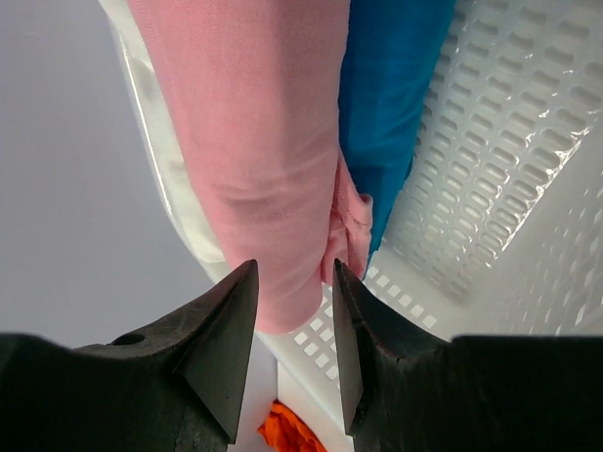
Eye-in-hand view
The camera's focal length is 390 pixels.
I'd like the distance from the camera to the orange t-shirt at (290, 432). Roughly is fine.
about 83 cm
Please compare the pink t-shirt at (261, 135) and the blue cloth at (398, 86) and say which is nearer to the camera.
the pink t-shirt
Say the depth of the basket at (505, 184). Roughly is fine.
about 19 cm
How far back from the lens is the point at (304, 237)? Roughly is fine.
about 19 cm
camera to the point at (111, 322) distance pls
Roughly is fine.
about 36 cm
Quick sanity check: the point at (411, 339) more than 6 cm out from the camera? (Y/N)
Y
Work out whether the point at (80, 33) or the point at (376, 303) is the more distant one.
the point at (80, 33)
